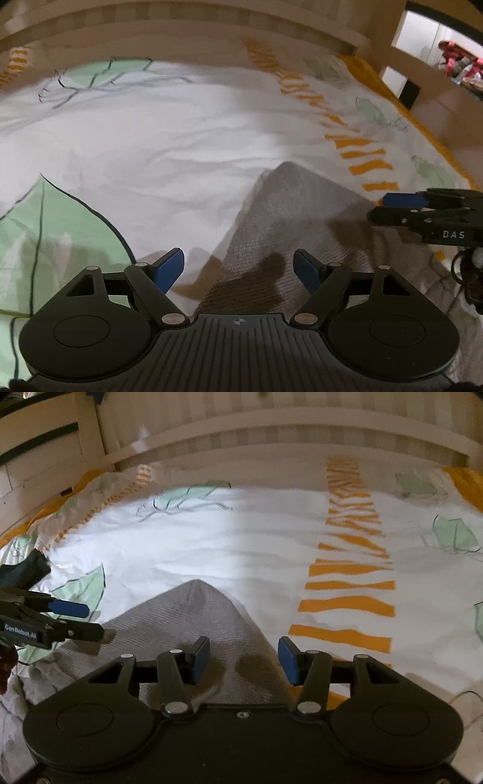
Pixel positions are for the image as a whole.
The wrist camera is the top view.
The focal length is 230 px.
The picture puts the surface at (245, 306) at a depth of 12.4 centimeters.
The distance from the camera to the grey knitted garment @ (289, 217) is 17.7 centimeters.
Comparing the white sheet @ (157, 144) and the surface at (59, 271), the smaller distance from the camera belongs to the surface at (59, 271).
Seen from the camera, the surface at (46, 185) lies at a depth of 17.3 centimeters.
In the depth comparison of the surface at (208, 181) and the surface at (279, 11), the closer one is the surface at (208, 181).
